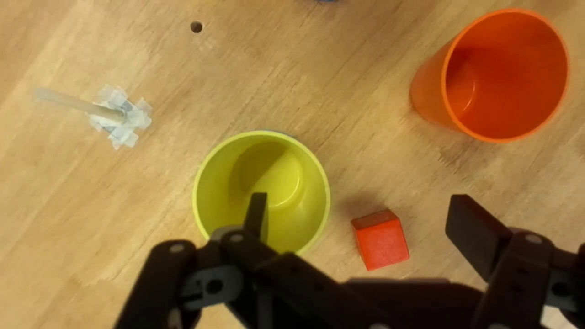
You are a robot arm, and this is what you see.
Question: Jaw opening for the red block seen at (382, 240)? Roughly is fine. Don't use digits.
Answer: Four centimetres

